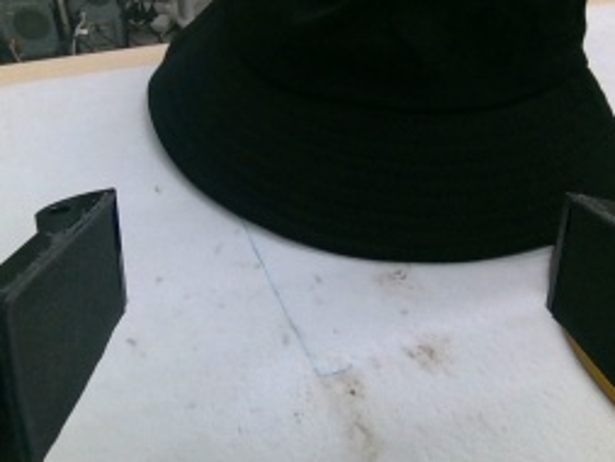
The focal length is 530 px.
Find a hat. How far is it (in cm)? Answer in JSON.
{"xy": [402, 71], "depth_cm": 23.5}
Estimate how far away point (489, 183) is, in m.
0.24
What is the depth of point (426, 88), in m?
0.24
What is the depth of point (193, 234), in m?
0.24
